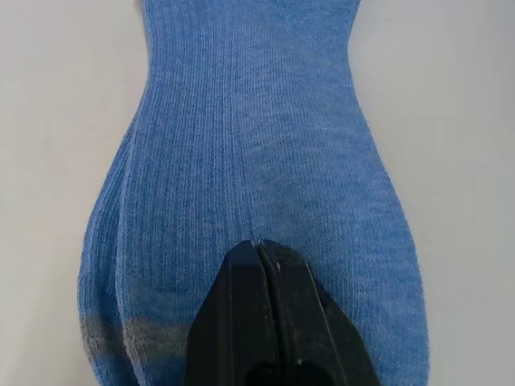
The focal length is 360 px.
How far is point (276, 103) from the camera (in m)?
0.122
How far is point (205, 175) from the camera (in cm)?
10.9
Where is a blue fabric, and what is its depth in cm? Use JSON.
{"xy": [247, 144], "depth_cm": 11.5}
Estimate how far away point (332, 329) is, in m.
0.062
